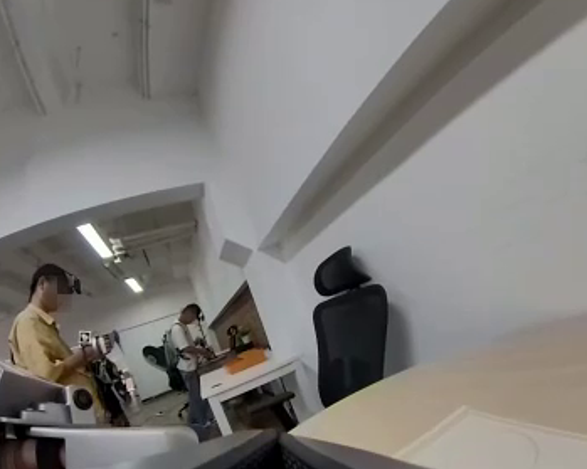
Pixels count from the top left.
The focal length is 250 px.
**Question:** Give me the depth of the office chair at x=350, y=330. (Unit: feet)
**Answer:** ~3.4 ft

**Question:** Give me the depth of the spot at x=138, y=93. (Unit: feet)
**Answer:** ~6.7 ft

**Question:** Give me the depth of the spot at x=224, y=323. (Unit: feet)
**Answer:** ~13.7 ft

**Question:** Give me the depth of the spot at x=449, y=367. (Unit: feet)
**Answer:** ~1.7 ft

